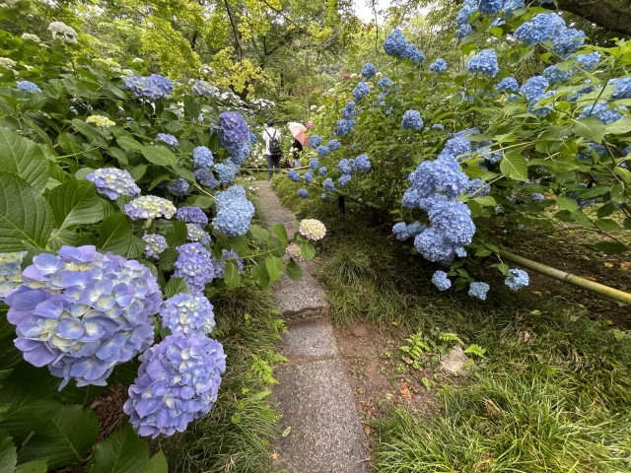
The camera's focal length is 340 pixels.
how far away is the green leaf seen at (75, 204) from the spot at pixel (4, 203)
9.4 cm
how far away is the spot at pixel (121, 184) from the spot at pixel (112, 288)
47.9 cm
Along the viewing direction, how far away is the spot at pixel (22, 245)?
53.6 cm
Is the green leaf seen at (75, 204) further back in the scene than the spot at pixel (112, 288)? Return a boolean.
true
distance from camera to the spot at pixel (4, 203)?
52.8 cm
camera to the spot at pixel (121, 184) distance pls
89.5 cm
